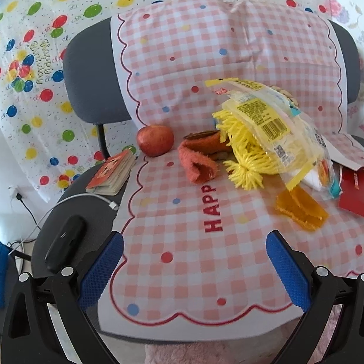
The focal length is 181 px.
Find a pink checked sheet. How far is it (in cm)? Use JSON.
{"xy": [193, 261], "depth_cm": 19.3}
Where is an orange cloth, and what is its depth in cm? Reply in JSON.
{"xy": [198, 164], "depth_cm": 25.7}
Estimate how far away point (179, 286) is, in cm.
17.3
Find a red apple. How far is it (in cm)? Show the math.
Location: (155, 139)
Endpoints: (137, 144), (174, 137)
Apparent size = √((174 − 137)² + (144 − 137)²) = 38 px
Actual size ≈ 8.0 cm
Depth = focal length × actual size / apparent size = 181 × 8.0 / 38 = 38.1 cm
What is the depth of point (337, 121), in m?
0.370
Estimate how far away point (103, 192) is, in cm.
30.0
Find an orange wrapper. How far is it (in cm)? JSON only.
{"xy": [301, 209], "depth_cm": 20.4}
